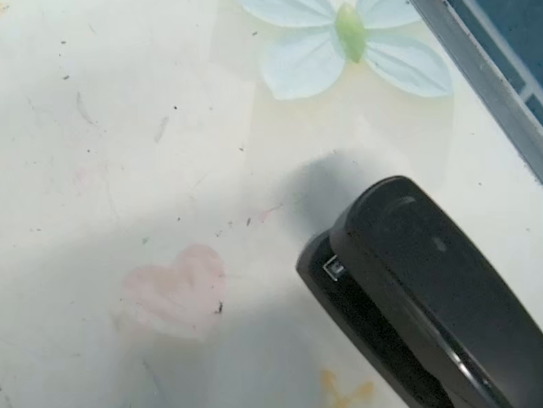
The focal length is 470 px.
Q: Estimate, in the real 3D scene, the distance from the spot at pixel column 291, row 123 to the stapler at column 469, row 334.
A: 11.1 cm
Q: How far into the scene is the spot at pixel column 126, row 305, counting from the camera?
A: 16.2 cm
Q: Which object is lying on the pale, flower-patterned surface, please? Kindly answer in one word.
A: Stapler
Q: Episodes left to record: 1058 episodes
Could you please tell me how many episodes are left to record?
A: 1058 episodes
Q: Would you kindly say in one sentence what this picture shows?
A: The picture shows a black stapler resting on a light surface with printed flower and heart designs.
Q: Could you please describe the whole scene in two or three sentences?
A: A black stapler lies on a pale surface decorated with a white flower, a faint pink heart shape and a bit of yellow. The surface has small dark specks and soft shadows across it. In the top right corner there is a grey edge with a blue area beyond it.
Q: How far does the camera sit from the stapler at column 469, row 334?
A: 13.4 cm
